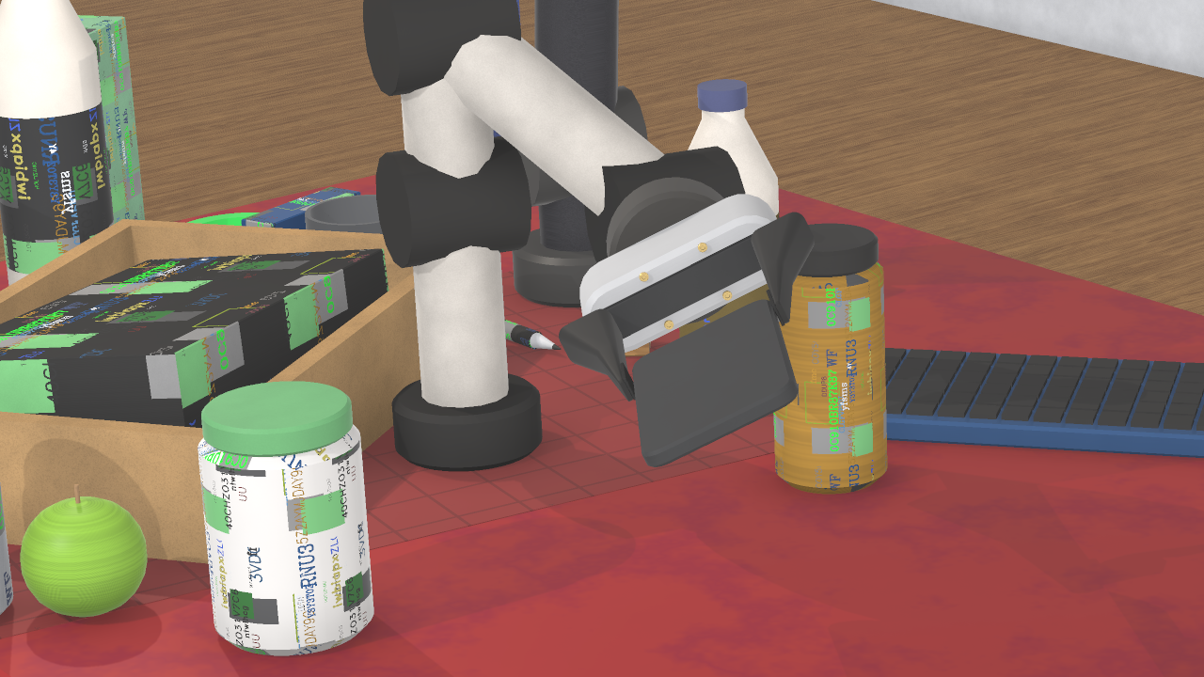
Q1. Checking: how far is the box @ <180, 333> from my camera right now?
A1. 1.80 metres.

Q2. Checking: how far is the jar @ <835, 367> from my camera right now?
A2. 1.76 metres.

Q3. Checking: how far is the phone @ <712, 383> from my camera right now?
A3. 1.43 metres.

Q4. Checking: how far is the spot at <19, 516> from my camera right now?
A4. 1.77 metres.

Q5. Checking: how far is the spot at <846, 29> from my camera right now?
A5. 5.73 metres.

